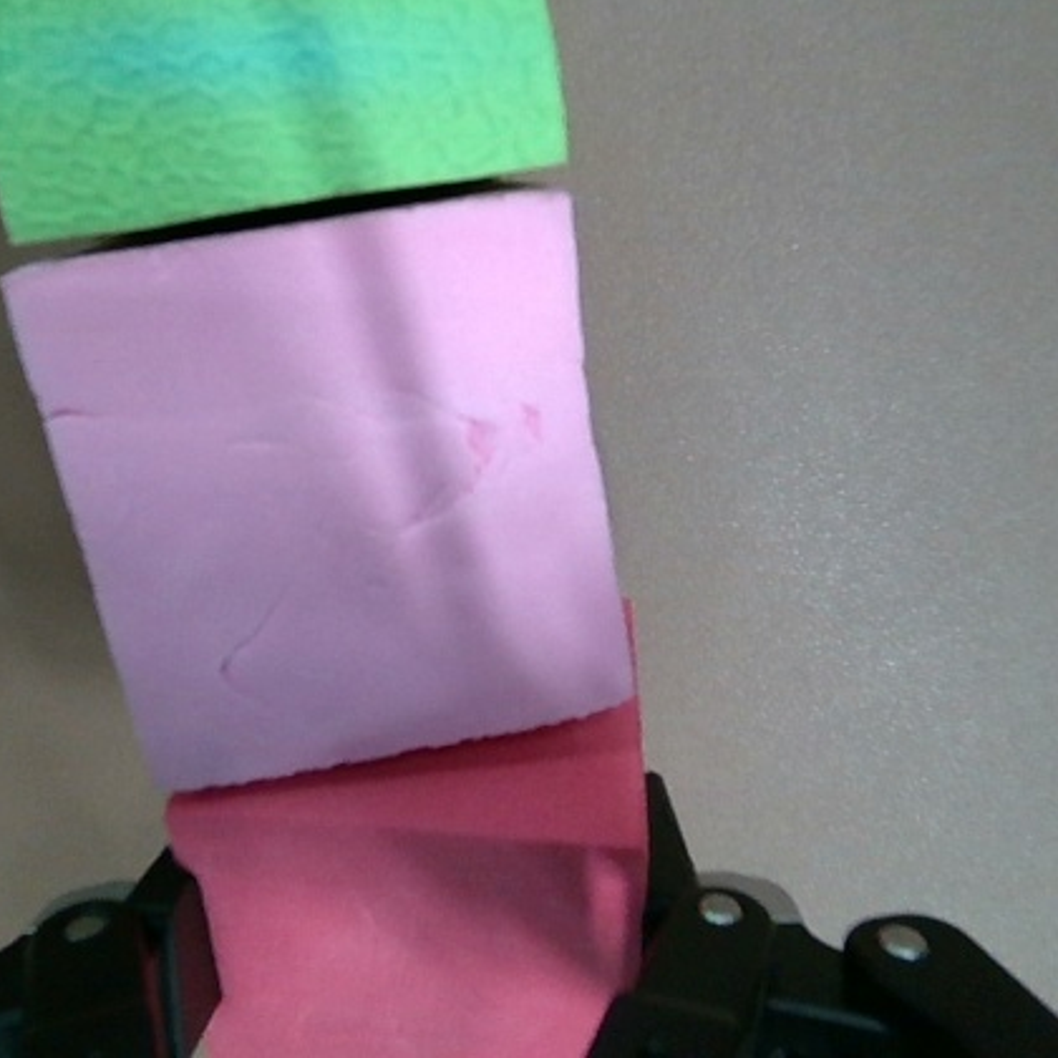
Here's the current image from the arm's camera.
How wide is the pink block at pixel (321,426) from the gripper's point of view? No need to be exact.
6 cm
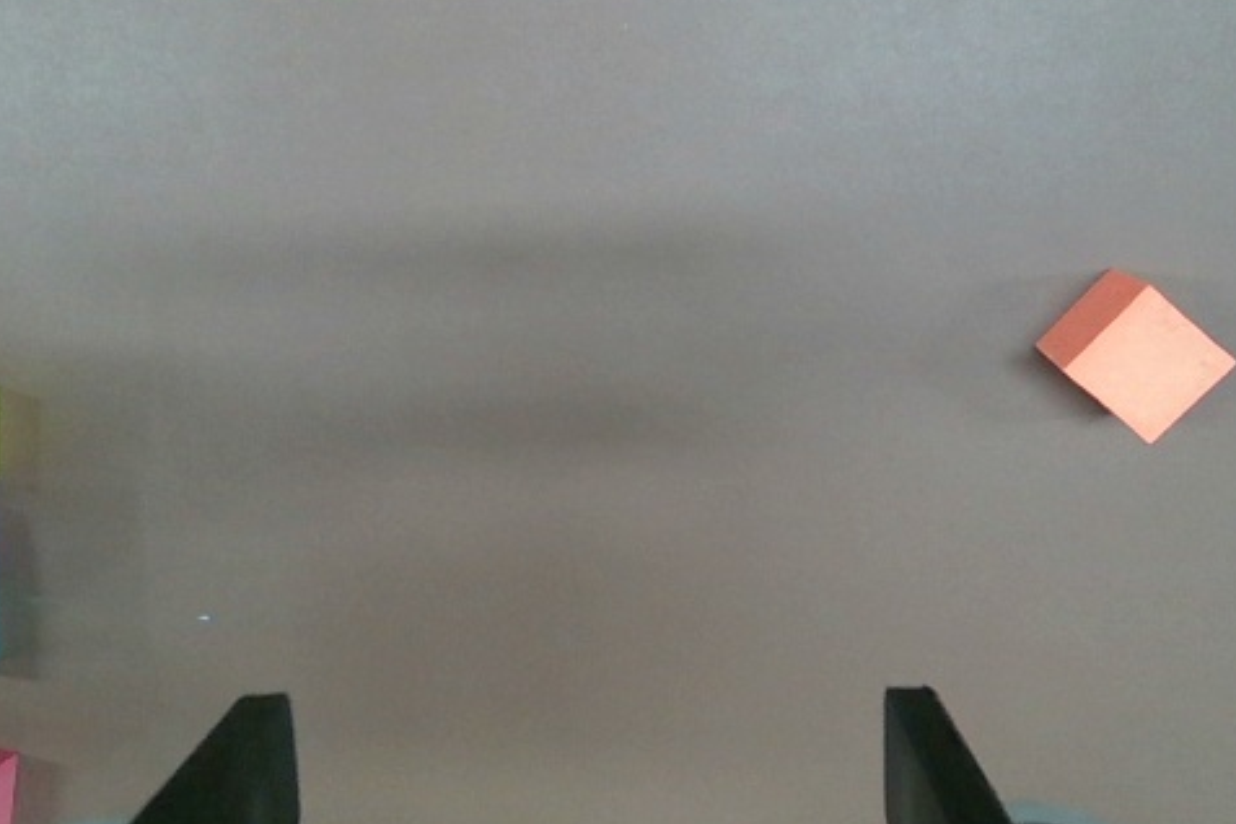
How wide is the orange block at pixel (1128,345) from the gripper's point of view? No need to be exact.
8 cm
